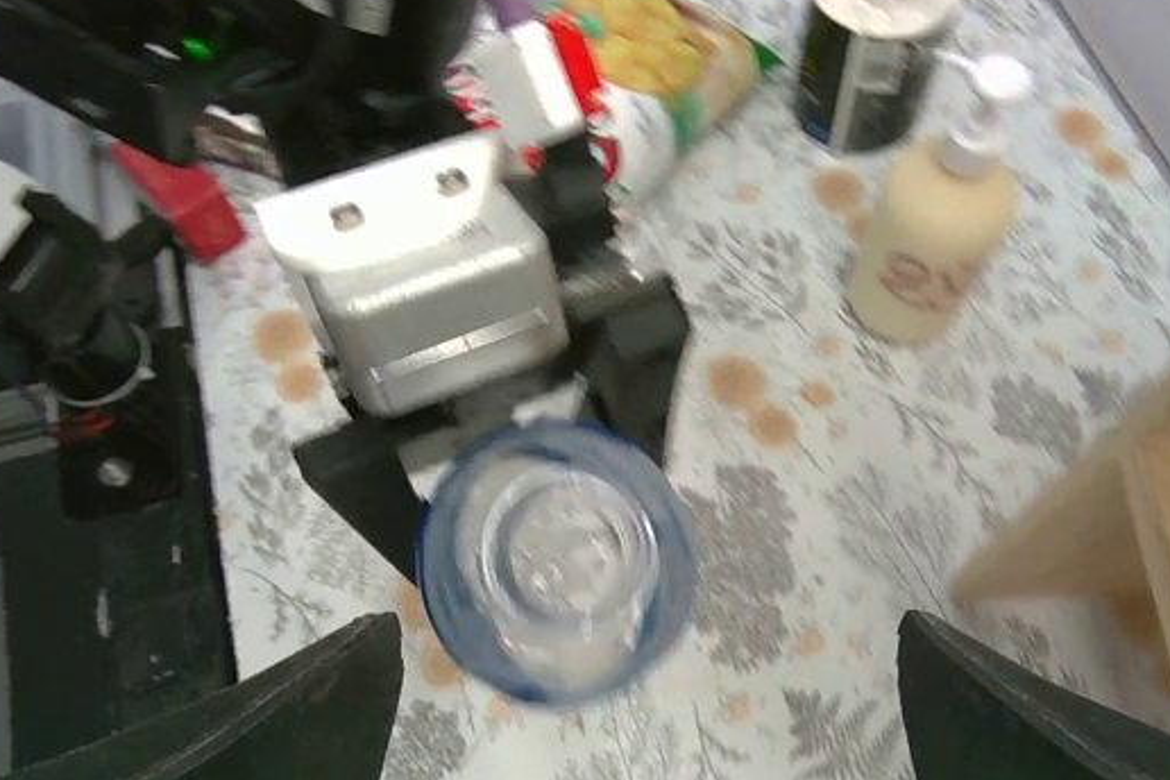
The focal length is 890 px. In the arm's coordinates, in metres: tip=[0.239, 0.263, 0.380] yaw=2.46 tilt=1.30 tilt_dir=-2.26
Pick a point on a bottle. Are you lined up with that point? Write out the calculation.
Bottle: pixel (944, 209)
Going straight down, the gripper lands at: (645, 674)
Gap right in the picture ≈ 0.165 m
Gap up in the picture ≈ 0.317 m
Picture right, in the arm's axes = (cos(yaw), sin(yaw)) = (cos(2.46), sin(2.46)) = (-0.777, 0.630)
Picture up, in the arm's axes = (-sin(yaw), cos(yaw)) = (-0.630, -0.777)
Move = gap right × picture right + gap up × picture up = 0.165 × (-0.777, 0.630) + 0.317 × (-0.630, -0.777) = (-0.328, -0.142) m
Target = tip + move = (0.239, 0.263) + (-0.328, -0.142) = (-0.089, 0.121) m
Length of the move = √((-0.328)² + (-0.142)²) = 0.357 m
Lined up (within 0.02 m)? 0.357 ≥ 0.02, so no
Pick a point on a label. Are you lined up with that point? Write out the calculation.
Label: pixel (375, 5)
Going straight down, the gripper lands at: (645, 674)
Gap right in the picture ≈ -0.062 m
Gap up in the picture ≈ 0.138 m
Picture right, in the arm's axes = (cos(yaw), sin(yaw)) = (cos(2.46), sin(2.46)) = (-0.777, 0.630)
Picture up, in the arm's axes = (-sin(yaw), cos(yaw)) = (-0.630, -0.777)
Move = gap right × picture right + gap up × picture up = -0.062 × (-0.777, 0.630) + 0.138 × (-0.630, -0.777) = (-0.039, -0.146) m
Target = tip + move = (0.239, 0.263) + (-0.039, -0.146) = (0.200, 0.117) m
Length of the move = √((-0.039)² + (-0.146)²) = 0.151 m
Lined up (within 0.02 m)? 0.151 ≥ 0.02, so no
